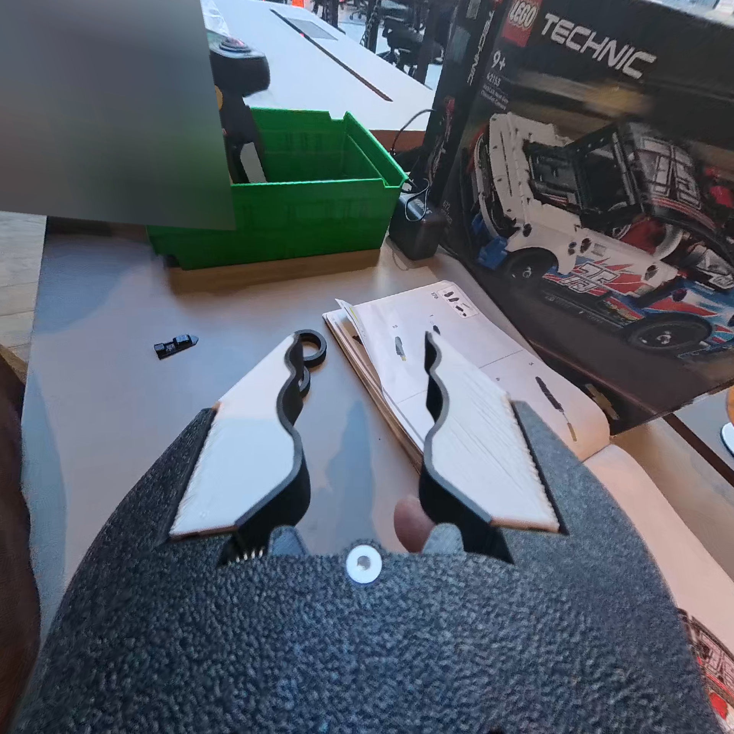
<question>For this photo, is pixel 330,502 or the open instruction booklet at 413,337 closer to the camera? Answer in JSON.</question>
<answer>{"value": "pixel 330,502"}</answer>
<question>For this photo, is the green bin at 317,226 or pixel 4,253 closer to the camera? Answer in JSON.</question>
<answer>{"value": "green bin at 317,226"}</answer>
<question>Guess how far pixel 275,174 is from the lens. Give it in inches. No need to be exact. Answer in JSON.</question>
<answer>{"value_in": 19}</answer>
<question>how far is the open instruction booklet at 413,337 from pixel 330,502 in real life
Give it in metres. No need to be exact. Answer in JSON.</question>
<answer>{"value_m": 0.19}</answer>
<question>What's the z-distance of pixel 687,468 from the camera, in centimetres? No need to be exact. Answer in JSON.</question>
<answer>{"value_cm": 31}</answer>
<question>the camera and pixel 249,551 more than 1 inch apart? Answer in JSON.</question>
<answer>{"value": true}</answer>
